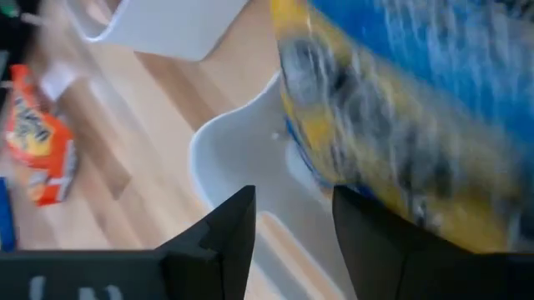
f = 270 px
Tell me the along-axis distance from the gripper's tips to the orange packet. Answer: Approx. 7.0 inches.
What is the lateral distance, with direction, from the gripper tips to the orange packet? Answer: 10.3 inches left, more or less.
